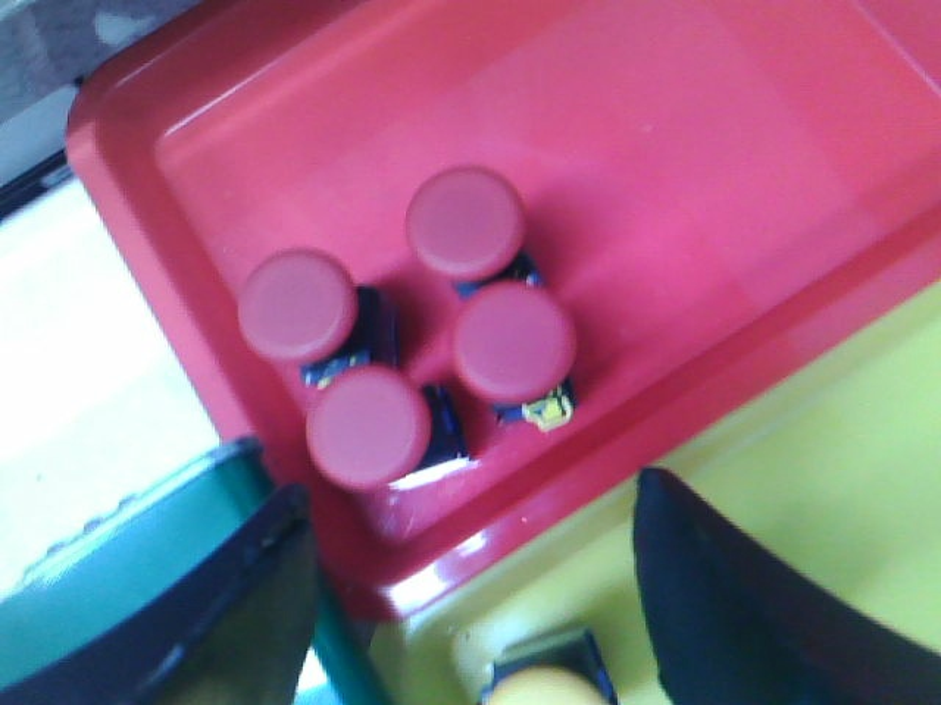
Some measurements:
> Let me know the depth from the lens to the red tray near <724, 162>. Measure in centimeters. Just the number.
29.4
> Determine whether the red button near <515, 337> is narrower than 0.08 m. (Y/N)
Y
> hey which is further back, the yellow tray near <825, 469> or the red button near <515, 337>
yellow tray
